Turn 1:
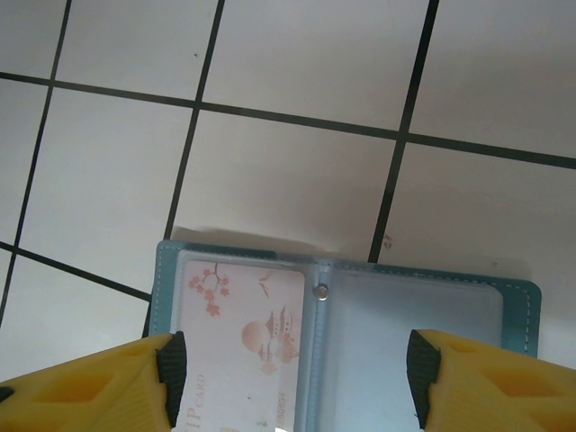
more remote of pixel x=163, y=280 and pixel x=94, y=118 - Pixel x=94, y=118
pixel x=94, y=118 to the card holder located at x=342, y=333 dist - 17 cm
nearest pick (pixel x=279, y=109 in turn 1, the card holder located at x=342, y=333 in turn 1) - The card holder located at x=342, y=333 in turn 1
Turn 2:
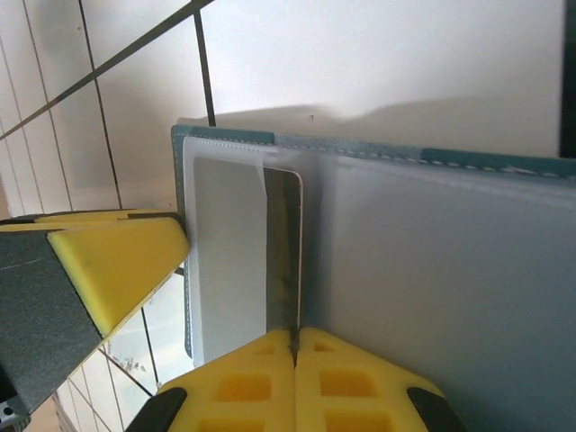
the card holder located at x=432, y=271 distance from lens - 7 cm
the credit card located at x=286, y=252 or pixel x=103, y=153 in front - The credit card located at x=286, y=252
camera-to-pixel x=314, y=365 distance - 7 cm
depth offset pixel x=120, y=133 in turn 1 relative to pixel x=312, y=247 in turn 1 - 3 cm
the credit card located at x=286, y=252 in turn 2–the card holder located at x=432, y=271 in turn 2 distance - 4 cm
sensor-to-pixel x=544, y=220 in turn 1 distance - 13 cm
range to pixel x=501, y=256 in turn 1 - 13 cm
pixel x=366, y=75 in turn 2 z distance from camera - 8 cm
